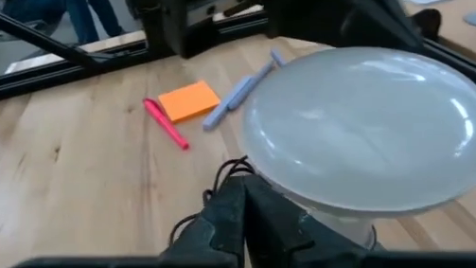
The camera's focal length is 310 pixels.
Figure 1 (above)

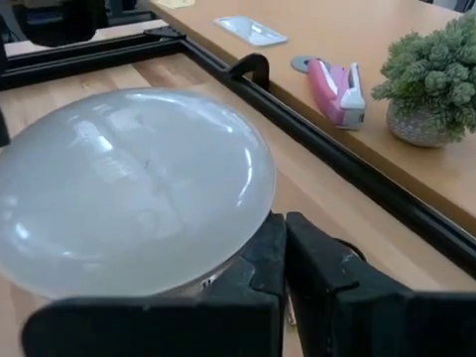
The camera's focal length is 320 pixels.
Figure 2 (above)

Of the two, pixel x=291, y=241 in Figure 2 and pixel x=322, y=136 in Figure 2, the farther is pixel x=322, y=136 in Figure 2.
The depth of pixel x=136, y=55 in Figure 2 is 21 inches.
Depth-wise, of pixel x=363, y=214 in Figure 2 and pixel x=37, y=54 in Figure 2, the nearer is pixel x=363, y=214 in Figure 2.
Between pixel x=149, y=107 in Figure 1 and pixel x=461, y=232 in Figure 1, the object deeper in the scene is pixel x=149, y=107 in Figure 1.
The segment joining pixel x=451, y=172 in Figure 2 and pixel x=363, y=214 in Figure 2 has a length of 6 inches.
